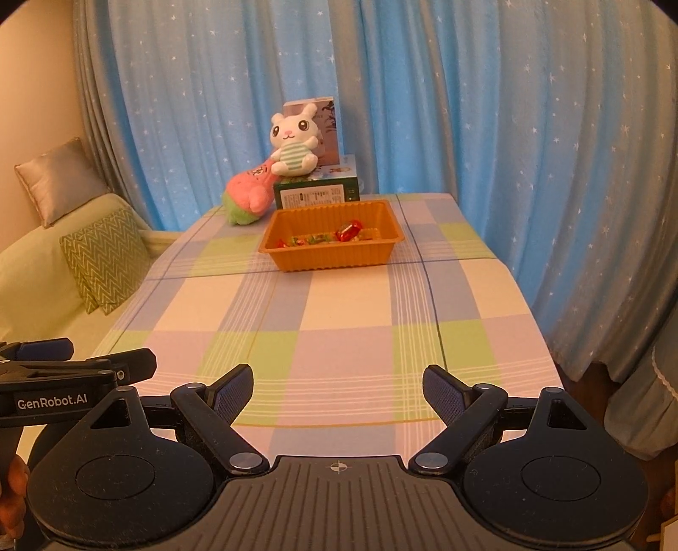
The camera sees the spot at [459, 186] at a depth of 928 mm.
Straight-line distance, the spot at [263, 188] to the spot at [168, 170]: 850 mm.
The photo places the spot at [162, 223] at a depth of 1505 mm.
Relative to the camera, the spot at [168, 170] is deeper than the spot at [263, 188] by 484 mm.
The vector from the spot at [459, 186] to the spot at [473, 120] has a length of 224 mm.
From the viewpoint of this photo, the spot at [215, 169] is 1200 mm away.
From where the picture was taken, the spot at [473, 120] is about 802 mm away.
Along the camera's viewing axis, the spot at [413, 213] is 815 mm out.
